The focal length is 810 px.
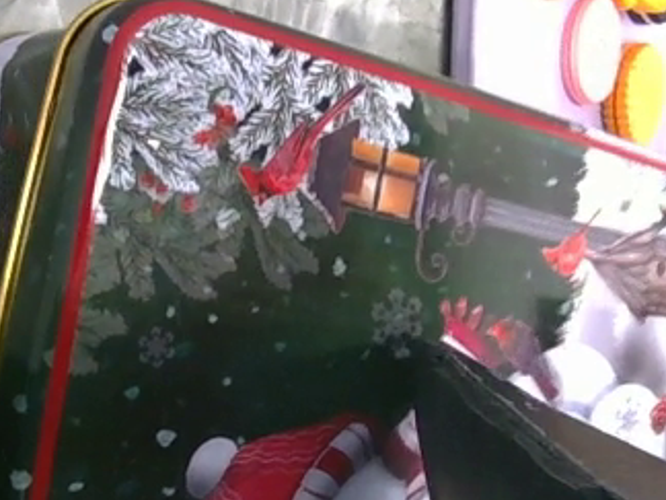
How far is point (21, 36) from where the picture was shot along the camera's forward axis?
0.522 feet

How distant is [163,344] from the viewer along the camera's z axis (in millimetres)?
126

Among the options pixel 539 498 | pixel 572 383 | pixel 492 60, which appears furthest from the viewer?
pixel 492 60

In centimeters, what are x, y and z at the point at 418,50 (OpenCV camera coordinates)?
(2.7, -6.6, 27.1)

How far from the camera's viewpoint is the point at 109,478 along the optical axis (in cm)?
12.4

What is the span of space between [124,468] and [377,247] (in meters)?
0.060

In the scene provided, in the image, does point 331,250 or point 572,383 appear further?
point 572,383

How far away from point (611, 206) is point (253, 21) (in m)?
0.101

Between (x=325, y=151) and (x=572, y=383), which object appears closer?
(x=325, y=151)

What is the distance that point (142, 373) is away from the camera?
0.125 m

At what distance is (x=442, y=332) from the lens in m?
0.163

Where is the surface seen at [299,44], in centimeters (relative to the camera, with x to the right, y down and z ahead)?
(-0.6, -3.4, 13.5)

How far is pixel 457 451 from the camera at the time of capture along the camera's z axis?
0.125m

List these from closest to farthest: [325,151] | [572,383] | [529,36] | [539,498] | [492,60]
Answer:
[539,498], [325,151], [572,383], [492,60], [529,36]

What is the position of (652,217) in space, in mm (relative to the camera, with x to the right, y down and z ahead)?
(75, -8, 202)

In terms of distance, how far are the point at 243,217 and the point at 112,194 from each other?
23 mm

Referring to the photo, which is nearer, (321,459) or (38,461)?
(38,461)

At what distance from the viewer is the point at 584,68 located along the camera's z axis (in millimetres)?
346

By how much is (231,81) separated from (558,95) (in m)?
0.246

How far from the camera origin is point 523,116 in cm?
16.9

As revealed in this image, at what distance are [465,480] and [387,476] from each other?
42mm

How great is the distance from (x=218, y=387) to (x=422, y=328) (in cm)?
4.5

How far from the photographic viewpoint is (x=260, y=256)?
13.5 cm
